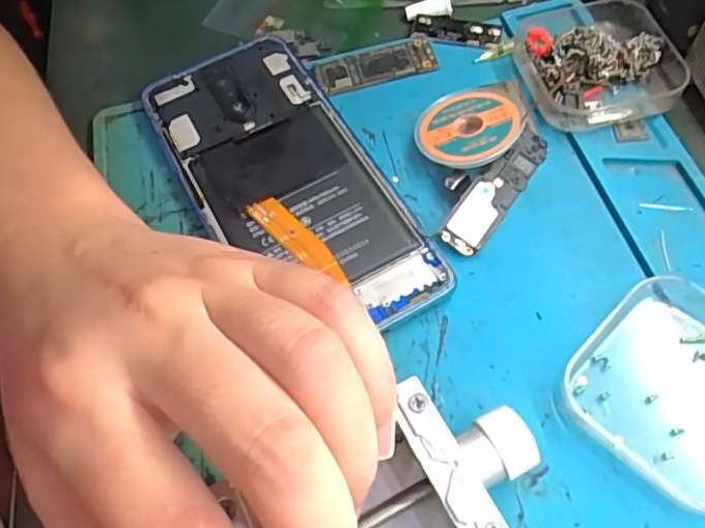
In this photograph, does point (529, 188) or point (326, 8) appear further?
point (326, 8)

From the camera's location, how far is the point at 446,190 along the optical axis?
10.02 inches

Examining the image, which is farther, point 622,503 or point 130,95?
point 130,95

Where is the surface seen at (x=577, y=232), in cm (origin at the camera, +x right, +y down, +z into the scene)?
(9.0, -1.3, 24.6)

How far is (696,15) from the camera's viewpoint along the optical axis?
251 mm

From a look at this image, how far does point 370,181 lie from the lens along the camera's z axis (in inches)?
9.99

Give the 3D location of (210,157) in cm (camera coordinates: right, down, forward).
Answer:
(-6.2, -4.7, 26.8)

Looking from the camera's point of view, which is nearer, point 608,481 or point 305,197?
point 608,481

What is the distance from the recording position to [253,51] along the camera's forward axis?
295 millimetres

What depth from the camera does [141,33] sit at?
323 mm

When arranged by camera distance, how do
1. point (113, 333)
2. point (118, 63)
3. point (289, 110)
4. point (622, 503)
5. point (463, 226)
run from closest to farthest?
point (113, 333)
point (622, 503)
point (463, 226)
point (289, 110)
point (118, 63)

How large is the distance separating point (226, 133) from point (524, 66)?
138mm

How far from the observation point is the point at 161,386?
13.8cm

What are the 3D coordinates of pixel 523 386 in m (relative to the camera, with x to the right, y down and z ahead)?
(0.060, 0.043, 0.219)

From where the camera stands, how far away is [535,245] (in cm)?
24.3

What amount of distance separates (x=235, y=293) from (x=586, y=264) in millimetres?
146

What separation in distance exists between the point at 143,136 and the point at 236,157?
0.173ft

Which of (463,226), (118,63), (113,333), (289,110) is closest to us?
(113,333)

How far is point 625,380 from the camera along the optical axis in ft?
0.703

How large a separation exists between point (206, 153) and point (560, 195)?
15.2cm

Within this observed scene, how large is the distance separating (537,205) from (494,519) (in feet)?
0.422

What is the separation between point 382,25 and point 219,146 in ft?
0.364

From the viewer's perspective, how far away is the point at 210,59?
0.295 metres
